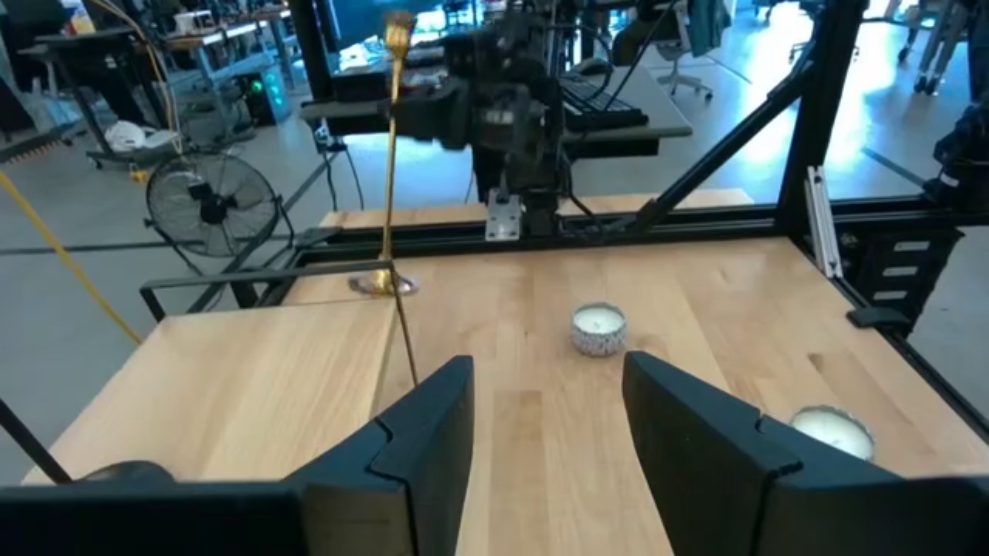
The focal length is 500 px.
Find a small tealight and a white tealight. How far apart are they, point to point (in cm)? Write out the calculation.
Small tealight: at (598, 326), depth ≈ 53.9 cm
White tealight: at (822, 422), depth ≈ 41.1 cm
Difference across the image ≈ 17.5 cm
Depth difference = 53.9 - 41.1 = 12.8 cm
Total distance = √(difference across the image² + depth difference²) = √(17.5² + 12.8²) = 21.7 cm
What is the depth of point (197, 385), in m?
0.338
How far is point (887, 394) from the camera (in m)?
0.471
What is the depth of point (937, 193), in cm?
73.3
